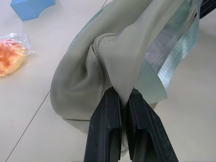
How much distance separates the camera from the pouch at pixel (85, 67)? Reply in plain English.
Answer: The picture puts the pouch at pixel (85, 67) at a depth of 9.6 centimetres.
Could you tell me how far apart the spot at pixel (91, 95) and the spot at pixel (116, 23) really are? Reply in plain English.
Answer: Going straight from the spot at pixel (91, 95) to the spot at pixel (116, 23) covers 5.7 centimetres.
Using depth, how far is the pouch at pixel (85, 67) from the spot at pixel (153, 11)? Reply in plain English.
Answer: Measured point to point, the pouch at pixel (85, 67) and the spot at pixel (153, 11) are 5.8 centimetres apart.
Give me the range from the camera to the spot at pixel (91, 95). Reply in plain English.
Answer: The estimated depth of the spot at pixel (91, 95) from the camera is 10.4 centimetres.
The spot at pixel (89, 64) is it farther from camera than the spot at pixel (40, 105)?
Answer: no
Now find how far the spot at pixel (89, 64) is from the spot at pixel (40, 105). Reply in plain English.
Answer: The 3D distance between the spot at pixel (40, 105) and the spot at pixel (89, 64) comes to 20.0 centimetres.
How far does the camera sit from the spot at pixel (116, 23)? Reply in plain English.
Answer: The spot at pixel (116, 23) appears at a camera distance of 10.0 centimetres.
